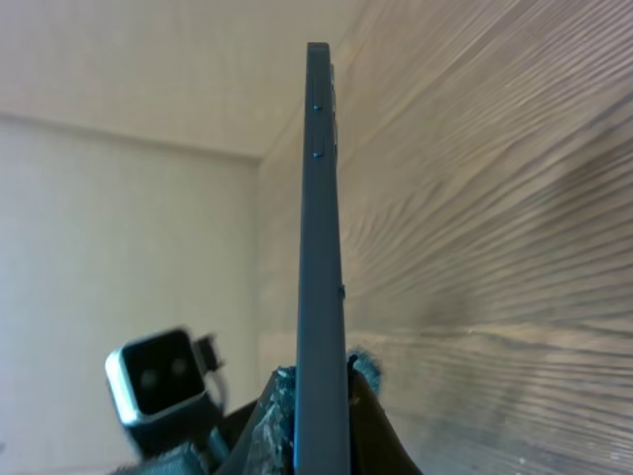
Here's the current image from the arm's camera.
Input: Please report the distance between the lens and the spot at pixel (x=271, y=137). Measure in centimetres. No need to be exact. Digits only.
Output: 85
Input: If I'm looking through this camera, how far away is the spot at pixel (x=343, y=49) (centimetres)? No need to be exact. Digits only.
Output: 55
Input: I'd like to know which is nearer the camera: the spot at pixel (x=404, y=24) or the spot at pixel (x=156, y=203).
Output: spot at pixel (x=404, y=24)
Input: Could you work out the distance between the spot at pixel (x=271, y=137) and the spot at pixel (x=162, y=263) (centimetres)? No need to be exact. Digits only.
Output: 36
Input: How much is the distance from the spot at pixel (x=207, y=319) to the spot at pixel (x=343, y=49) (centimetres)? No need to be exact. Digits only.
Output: 63
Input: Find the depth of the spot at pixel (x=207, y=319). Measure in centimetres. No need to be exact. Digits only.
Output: 94
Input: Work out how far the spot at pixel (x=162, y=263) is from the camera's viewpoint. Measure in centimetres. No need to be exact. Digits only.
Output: 94
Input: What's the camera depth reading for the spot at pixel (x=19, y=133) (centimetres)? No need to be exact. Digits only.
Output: 90
